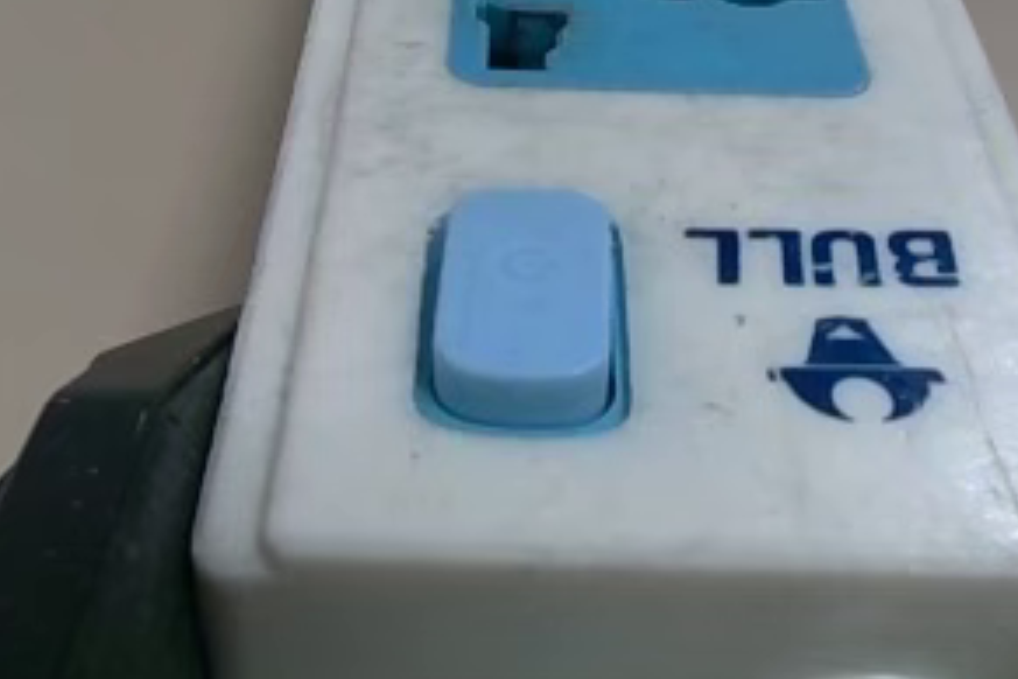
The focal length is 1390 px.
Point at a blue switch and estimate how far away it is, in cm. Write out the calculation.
Pixel: (526, 306)
Endpoints: (425, 311), (624, 311)
Span in pixels = 624 - 425 = 199 px
Actual span ≈ 1.2 cm
Depth = focal length * actual span / span in pixels = 1390 * 1.2 / 199 = 8.4 cm
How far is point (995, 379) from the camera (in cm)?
8.5
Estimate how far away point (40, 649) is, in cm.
6.3
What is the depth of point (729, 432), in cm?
8.1
